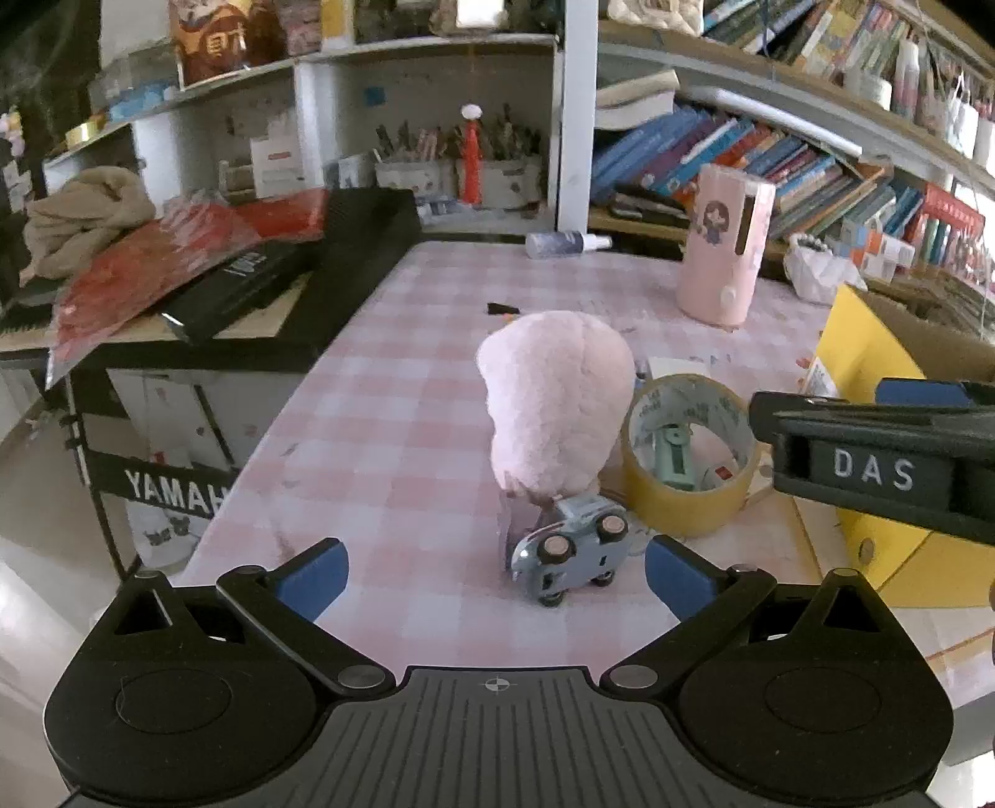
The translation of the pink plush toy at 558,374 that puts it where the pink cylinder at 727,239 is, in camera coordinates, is 19.2 cm right, 15.8 cm up and 16.5 cm forward.
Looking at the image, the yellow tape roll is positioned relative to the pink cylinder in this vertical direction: down.
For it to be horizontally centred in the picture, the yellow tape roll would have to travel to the left.
